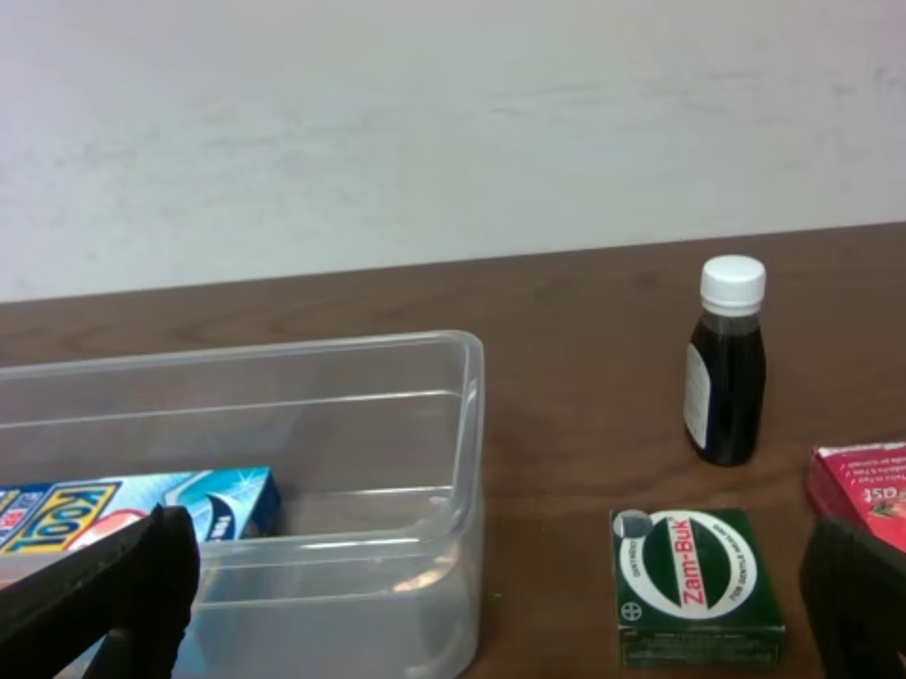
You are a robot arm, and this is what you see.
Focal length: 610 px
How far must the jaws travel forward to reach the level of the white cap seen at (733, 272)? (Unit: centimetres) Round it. About 20 centimetres.
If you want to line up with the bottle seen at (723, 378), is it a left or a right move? Right.
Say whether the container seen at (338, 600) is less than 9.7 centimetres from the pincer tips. No.
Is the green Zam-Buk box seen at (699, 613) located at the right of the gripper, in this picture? Yes.
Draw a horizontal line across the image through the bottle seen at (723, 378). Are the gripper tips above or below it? Below.
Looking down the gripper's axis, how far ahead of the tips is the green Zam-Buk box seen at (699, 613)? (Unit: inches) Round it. About 4 inches.
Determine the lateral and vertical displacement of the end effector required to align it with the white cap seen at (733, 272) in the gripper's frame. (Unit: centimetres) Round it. 11 centimetres to the right, then 2 centimetres down.
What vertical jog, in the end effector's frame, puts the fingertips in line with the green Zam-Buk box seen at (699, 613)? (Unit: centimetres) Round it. 13 centimetres down.
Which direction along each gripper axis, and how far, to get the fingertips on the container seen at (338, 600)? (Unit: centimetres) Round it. 5 centimetres to the left, then 9 centimetres down, then 8 centimetres forward.
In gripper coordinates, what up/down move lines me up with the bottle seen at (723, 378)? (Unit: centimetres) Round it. 8 centimetres down.
